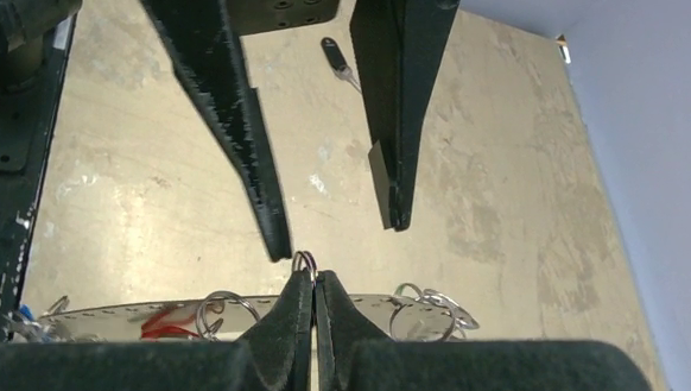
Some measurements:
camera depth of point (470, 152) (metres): 0.658
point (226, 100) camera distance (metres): 0.125
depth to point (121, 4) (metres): 0.506
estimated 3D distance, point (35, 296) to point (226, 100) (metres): 0.338
